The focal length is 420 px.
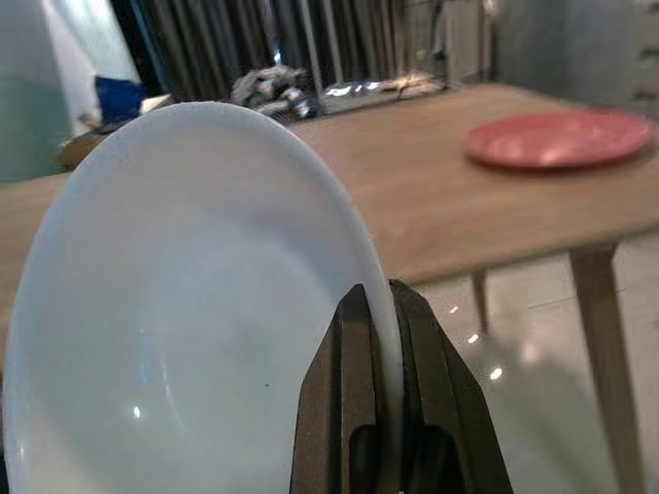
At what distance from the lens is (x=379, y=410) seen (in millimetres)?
74

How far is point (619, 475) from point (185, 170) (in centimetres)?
72.7

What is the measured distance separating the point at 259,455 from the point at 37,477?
7.3cm

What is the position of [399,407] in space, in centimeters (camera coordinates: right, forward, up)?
(1.2, 7.3, -2.9)

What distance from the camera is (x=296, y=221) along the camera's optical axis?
11.9 cm

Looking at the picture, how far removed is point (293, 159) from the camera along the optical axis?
0.092 metres

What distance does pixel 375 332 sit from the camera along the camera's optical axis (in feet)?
0.256

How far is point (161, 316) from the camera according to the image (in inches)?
6.05

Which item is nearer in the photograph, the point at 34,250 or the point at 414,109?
the point at 34,250

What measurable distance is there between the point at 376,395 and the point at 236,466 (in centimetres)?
8.3

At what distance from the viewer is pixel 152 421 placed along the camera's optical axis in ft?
0.475

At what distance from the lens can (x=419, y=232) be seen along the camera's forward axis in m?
0.372

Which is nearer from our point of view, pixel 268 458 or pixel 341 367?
pixel 341 367

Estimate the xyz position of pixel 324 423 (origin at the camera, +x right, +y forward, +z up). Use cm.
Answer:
(-0.1, 6.5, -2.8)

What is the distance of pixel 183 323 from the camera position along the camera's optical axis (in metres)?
0.150
